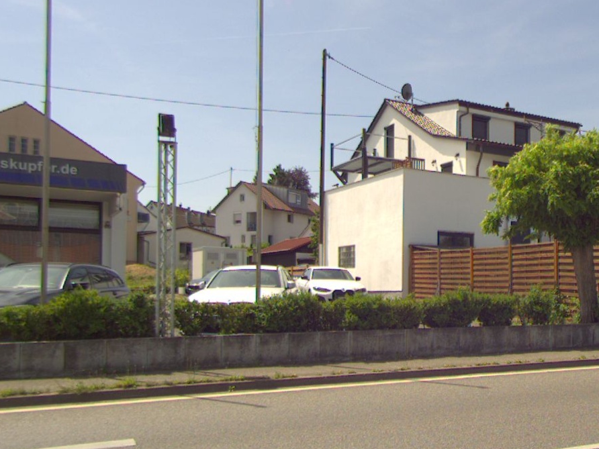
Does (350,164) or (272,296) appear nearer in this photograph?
(272,296)

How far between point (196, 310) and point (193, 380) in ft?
6.13

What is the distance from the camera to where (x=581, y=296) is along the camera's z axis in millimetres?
13066

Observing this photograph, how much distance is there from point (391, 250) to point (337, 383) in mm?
15686

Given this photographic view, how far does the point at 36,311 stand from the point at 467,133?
2091 cm

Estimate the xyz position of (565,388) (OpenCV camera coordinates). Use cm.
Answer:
(332, 197, 779)

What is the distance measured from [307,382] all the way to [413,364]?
67.2 inches

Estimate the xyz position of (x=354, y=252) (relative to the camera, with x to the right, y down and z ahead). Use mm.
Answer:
(2231, 1046, 26625)

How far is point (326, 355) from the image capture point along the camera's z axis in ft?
33.9

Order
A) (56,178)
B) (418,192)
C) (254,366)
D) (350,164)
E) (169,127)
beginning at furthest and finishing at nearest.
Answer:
(350,164) > (418,192) > (56,178) > (169,127) > (254,366)

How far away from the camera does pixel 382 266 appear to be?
24294mm

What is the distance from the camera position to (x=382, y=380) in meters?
8.50

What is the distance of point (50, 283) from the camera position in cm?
1190

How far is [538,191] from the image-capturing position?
40.7 feet

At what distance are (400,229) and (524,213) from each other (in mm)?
10008

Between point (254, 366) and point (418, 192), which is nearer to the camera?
point (254, 366)

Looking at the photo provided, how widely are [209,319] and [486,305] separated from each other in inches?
190

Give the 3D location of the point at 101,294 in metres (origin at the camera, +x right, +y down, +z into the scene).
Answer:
(-2.65, 0.95, 9.65)

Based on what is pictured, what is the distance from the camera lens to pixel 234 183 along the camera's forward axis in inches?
3264

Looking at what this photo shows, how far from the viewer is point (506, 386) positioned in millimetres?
7960

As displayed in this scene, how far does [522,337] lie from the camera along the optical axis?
11556 mm

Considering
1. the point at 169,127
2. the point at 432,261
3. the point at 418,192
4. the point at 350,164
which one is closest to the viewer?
the point at 169,127

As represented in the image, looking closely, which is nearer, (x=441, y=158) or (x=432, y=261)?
(x=432, y=261)
